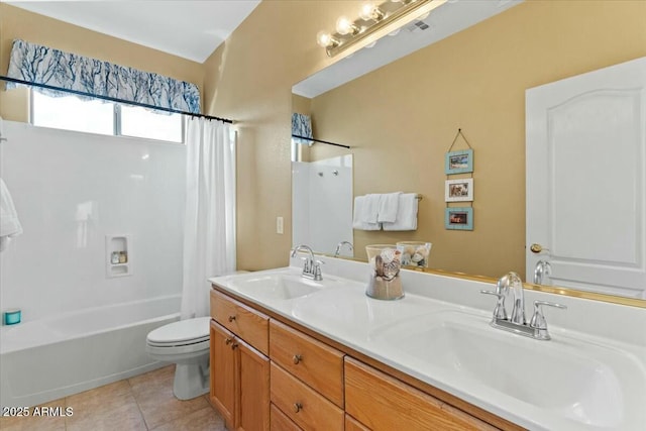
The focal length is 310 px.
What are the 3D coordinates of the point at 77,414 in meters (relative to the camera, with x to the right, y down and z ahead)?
(-1.49, 1.20, 1.91)

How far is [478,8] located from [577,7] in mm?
329

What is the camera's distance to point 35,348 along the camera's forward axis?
6.54 ft

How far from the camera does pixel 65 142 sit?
2.65m

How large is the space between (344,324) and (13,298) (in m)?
2.81

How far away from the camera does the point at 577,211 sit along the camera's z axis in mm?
949

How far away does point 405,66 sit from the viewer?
1416mm

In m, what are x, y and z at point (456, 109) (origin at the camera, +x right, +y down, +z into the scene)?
(0.52, -0.41, 1.22)

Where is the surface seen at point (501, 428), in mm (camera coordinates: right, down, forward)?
(331, 396, 585)

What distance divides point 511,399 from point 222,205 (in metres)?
2.44

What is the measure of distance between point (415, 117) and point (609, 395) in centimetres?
108

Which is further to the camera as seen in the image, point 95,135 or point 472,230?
point 95,135

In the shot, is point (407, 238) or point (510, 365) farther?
point (407, 238)

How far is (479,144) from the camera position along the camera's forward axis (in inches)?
45.4

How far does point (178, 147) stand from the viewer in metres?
3.21

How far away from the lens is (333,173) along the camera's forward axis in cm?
177

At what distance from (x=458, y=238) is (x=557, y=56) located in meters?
0.67

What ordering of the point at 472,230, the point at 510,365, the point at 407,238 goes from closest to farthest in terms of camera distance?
the point at 510,365 < the point at 472,230 < the point at 407,238

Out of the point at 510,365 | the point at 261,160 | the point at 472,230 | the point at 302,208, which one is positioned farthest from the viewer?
the point at 261,160

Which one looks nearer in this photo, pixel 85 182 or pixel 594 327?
pixel 594 327

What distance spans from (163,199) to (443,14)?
2.86 meters

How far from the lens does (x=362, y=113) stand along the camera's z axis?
158 centimetres

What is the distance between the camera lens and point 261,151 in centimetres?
244
